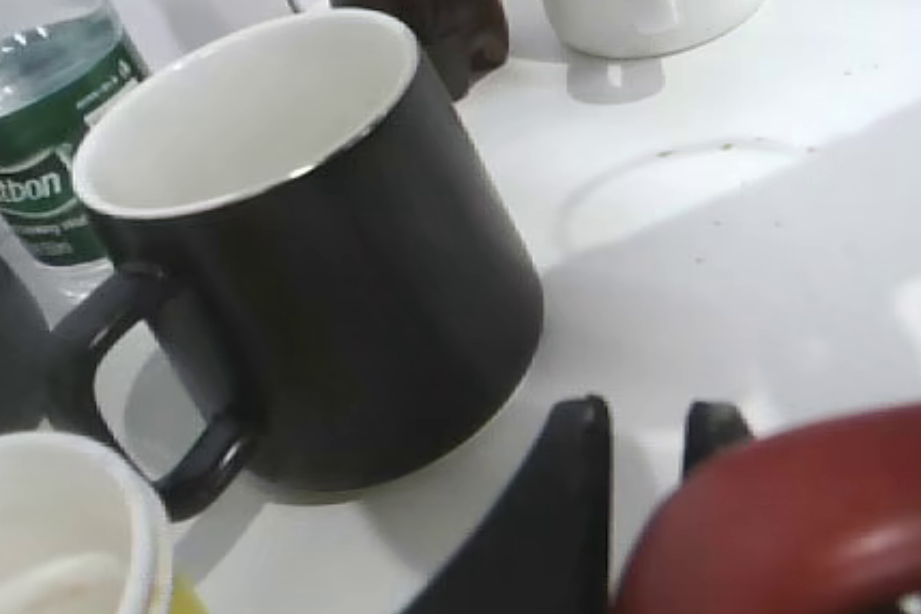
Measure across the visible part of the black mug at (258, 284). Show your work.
Real size ≈ 8.4 cm
Opposite edges: (52, 389), (483, 171)
Size in the image = √((483 − 52)² + (389 − 171)²) = 483 px
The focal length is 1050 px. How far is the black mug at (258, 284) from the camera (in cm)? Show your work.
Distance from the camera = focal length × real size / size in the image = 1050 × 8.4 / 483 = 18.3 cm
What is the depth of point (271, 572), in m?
0.202
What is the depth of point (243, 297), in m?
0.185
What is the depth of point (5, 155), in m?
0.236
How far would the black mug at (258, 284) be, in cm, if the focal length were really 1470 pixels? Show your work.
Distance from the camera = focal length × real size / size in the image = 1470 × 8.4 / 483 = 25.6 cm
